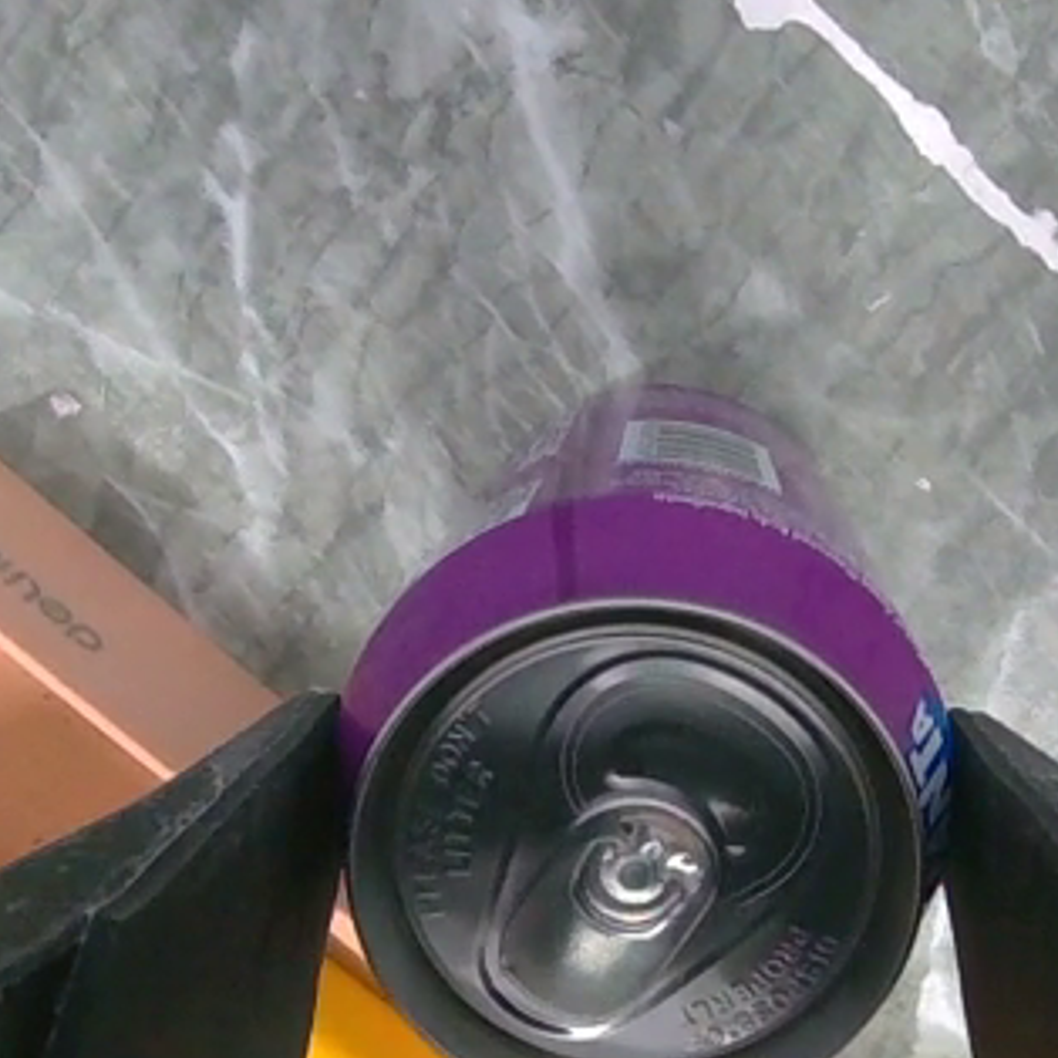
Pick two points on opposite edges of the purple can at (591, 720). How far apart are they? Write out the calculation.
True size ≈ 6.1 cm
Edges: (427, 574), (890, 986)
Size in the image = √((890 - 427)² + (986 - 574)²) = 620 px
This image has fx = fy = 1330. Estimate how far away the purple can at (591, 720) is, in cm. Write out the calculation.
Depth = focal length × true size / size in the image = 1330 × 6.1 / 620 = 13.1 cm
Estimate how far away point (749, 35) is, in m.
0.211
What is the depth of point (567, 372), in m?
0.226
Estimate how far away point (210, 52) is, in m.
0.213
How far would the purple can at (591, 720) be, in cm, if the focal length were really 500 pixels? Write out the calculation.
Depth = focal length × true size / size in the image = 500 × 6.1 / 620 = 4.9 cm
